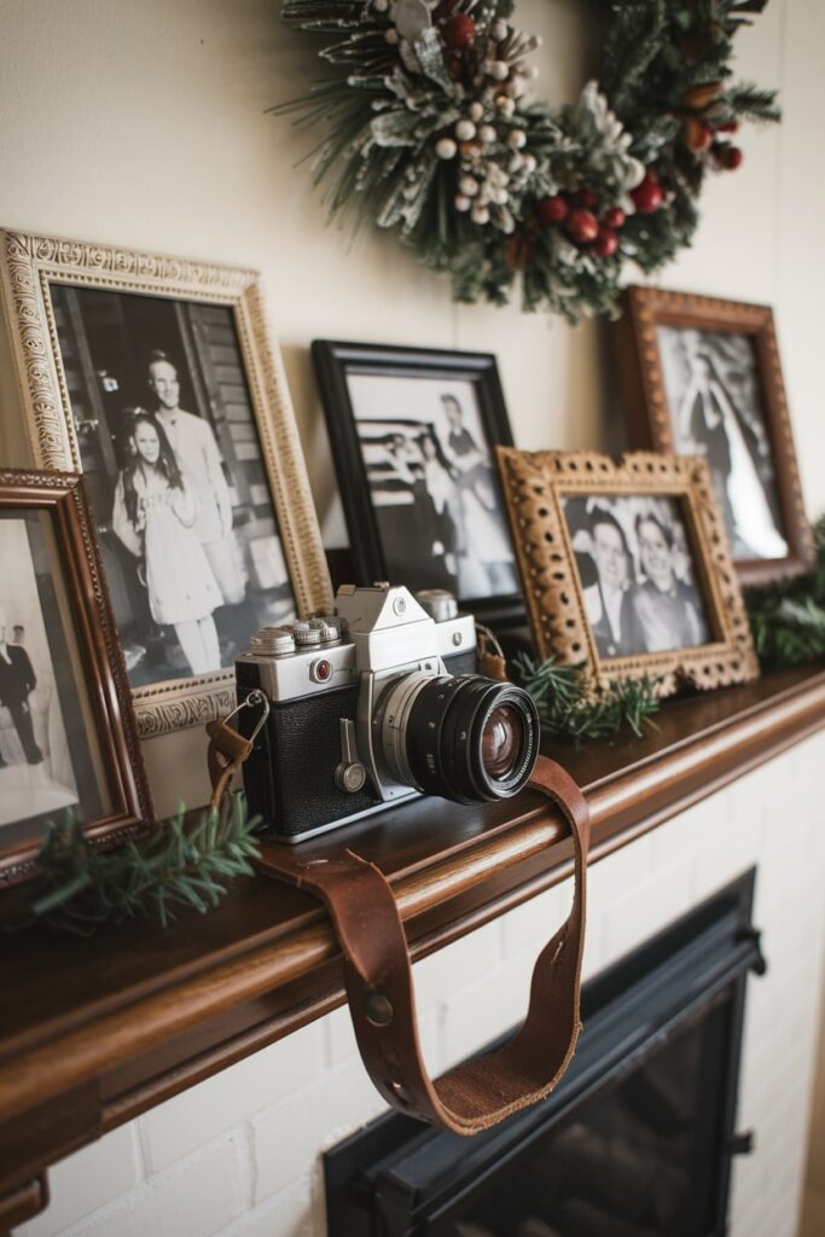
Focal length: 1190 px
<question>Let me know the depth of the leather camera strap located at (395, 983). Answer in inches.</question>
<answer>19.1 in</answer>
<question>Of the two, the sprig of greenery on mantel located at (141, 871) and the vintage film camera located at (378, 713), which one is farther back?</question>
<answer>The vintage film camera</answer>
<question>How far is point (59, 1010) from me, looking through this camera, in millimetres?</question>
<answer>414 mm</answer>
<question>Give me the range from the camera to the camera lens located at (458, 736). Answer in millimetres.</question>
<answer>514 mm</answer>
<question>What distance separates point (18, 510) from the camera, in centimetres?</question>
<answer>50.6 cm</answer>
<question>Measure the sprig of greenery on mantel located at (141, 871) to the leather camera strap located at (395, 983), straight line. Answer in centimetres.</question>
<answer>11.3 cm</answer>
